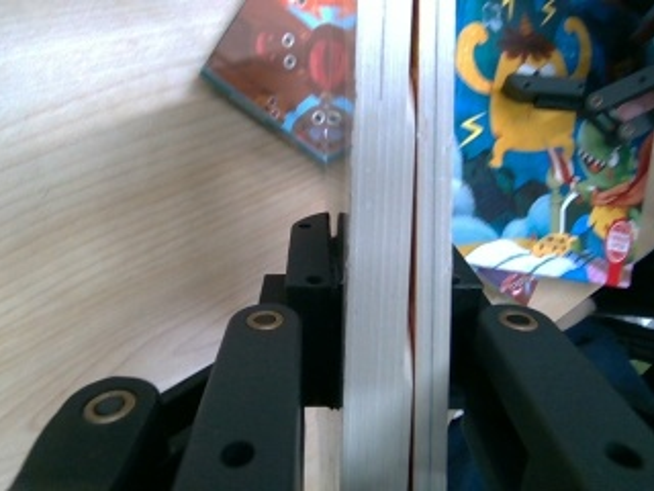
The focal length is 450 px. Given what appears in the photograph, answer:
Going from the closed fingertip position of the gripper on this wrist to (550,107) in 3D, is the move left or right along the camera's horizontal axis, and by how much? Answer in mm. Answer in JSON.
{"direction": "right", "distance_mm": 119}

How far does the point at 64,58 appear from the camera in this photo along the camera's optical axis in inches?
7.26

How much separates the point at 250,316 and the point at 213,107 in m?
0.164

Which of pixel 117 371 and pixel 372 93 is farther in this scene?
pixel 117 371

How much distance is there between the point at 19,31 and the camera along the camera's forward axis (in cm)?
17.6

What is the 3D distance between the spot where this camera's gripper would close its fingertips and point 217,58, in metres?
0.131

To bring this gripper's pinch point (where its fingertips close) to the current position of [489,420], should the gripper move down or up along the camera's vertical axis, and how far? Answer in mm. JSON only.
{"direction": "down", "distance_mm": 27}

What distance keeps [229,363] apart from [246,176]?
6.76 inches

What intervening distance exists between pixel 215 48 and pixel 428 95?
152 mm

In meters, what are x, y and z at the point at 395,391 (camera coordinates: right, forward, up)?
(0.011, 0.071, -0.023)

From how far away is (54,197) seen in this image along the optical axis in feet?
0.616

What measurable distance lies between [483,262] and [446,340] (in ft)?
0.703

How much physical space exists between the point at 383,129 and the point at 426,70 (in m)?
0.012

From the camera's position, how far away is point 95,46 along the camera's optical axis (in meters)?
0.189

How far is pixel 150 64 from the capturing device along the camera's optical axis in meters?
0.200

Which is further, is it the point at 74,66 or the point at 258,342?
the point at 74,66

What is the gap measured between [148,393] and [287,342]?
0.021 meters

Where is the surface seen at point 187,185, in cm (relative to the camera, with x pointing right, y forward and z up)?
(-6.8, 21.3, 2.9)

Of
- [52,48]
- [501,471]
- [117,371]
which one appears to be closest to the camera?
[501,471]

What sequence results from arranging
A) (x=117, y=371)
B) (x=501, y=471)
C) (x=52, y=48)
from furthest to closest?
(x=117, y=371) > (x=52, y=48) > (x=501, y=471)

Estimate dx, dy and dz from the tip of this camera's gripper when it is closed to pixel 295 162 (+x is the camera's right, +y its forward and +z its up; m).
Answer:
(-0.025, 0.127, 0.046)

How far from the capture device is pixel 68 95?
187 millimetres

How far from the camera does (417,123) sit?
0.235ft

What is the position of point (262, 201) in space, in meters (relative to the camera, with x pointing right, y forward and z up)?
(-0.034, 0.232, 0.023)

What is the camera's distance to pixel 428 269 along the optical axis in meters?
0.072

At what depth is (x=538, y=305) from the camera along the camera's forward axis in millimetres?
336

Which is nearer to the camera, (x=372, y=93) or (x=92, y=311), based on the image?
(x=372, y=93)
